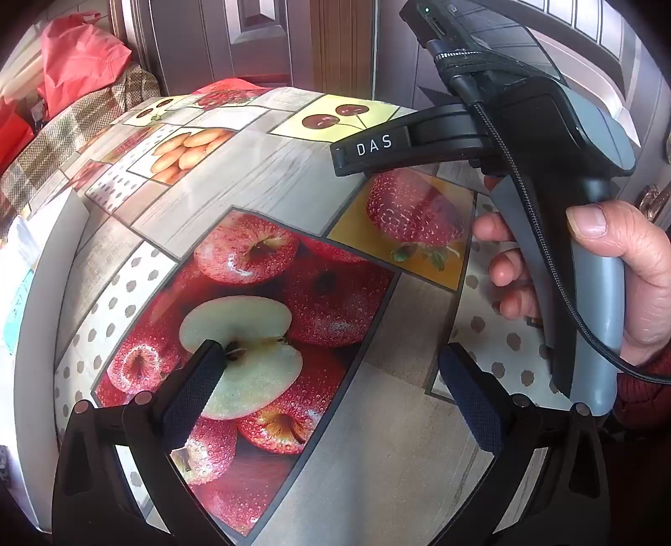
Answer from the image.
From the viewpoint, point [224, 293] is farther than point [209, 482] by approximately 0.054 m.
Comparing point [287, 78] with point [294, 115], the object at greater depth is point [287, 78].
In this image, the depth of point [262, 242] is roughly 0.151 m.
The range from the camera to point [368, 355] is 0.114 m.
